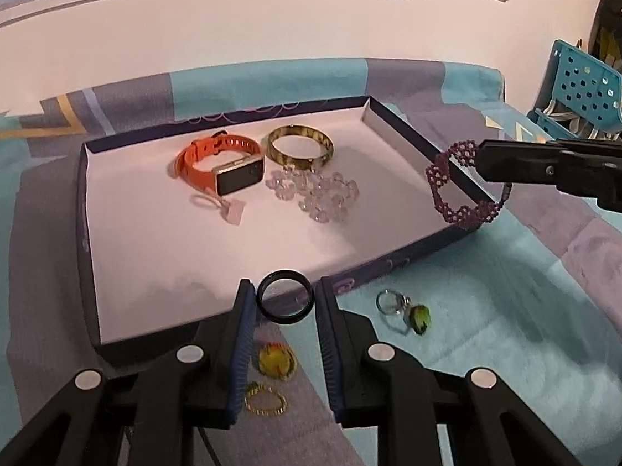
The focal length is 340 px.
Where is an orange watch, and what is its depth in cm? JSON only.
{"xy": [226, 178], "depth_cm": 25.1}
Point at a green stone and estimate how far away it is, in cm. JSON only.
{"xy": [419, 315], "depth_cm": 18.9}
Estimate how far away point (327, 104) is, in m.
0.341
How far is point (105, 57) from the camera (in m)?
0.291
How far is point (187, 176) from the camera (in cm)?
26.0
